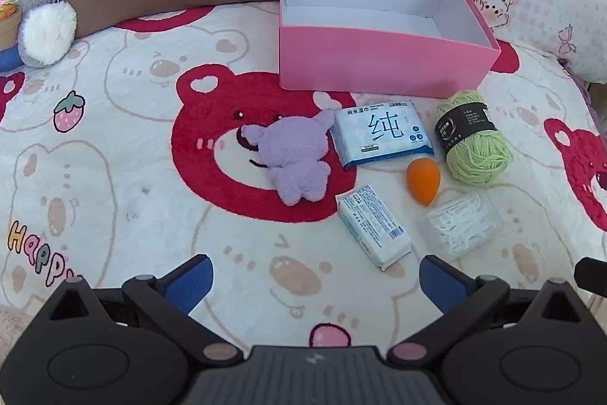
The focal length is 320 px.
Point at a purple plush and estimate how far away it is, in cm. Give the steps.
Position in the image: (293, 158)
Edges: (286, 116), (301, 201)
Span in the image = √((301 - 286)² + (201 - 116)²) = 86 px
Physical span ≈ 9.7 cm
Distance = focal length · physical span / span in the image = 320 · 9.7 / 86 = 36.1 cm
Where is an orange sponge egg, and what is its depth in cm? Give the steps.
Position in the image: (423, 181)
Edges: (423, 157), (423, 206)
Span in the image = 206 - 157 = 49 px
Physical span ≈ 5.5 cm
Distance = focal length · physical span / span in the image = 320 · 5.5 / 49 = 35.9 cm
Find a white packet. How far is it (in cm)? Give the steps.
Position in the image: (373, 232)
Edges: (349, 192), (398, 260)
Span in the image = √((398 - 349)² + (260 - 192)²) = 84 px
Physical span ≈ 8.7 cm
Distance = focal length · physical span / span in the image = 320 · 8.7 / 84 = 33.1 cm
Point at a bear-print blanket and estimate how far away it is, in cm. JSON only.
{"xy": [94, 184], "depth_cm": 33.1}
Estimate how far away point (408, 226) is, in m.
0.346
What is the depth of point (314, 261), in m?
0.316
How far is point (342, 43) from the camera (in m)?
0.344
